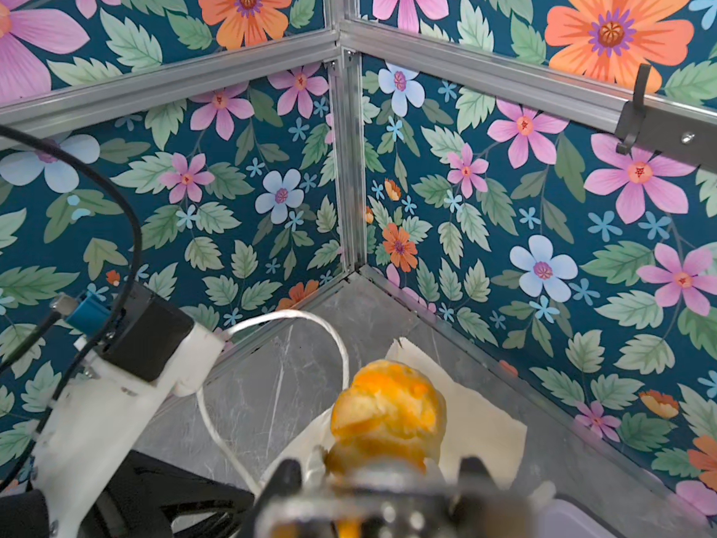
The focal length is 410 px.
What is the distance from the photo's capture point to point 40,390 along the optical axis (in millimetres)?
555

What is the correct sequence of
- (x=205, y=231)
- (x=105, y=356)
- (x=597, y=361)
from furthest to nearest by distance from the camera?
(x=205, y=231) > (x=597, y=361) > (x=105, y=356)

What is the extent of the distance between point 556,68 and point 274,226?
459mm

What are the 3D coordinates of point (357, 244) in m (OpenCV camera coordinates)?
(0.002, -0.046, 0.803)

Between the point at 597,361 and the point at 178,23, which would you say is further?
the point at 597,361

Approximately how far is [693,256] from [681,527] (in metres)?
0.301

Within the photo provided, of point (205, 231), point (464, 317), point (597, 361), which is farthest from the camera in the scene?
point (464, 317)

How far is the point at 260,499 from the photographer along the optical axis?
8.2cm

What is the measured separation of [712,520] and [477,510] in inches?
24.28

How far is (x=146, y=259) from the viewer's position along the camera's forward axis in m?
0.563

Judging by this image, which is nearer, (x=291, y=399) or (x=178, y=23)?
(x=178, y=23)

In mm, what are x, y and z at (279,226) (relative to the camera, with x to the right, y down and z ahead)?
(-128, -67, 689)

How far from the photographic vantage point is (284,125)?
604 mm

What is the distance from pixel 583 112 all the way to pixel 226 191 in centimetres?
45.5

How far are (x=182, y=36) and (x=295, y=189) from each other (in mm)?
267

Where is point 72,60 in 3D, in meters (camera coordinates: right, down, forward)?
(-0.279, -0.193, 0.408)

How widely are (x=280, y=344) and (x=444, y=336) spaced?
264mm

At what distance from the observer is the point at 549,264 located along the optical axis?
505mm

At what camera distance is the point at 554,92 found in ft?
1.231

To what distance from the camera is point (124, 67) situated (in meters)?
0.437

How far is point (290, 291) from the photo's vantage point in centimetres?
78.4

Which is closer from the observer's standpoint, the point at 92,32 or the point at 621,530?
the point at 92,32

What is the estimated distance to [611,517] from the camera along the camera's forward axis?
0.480m
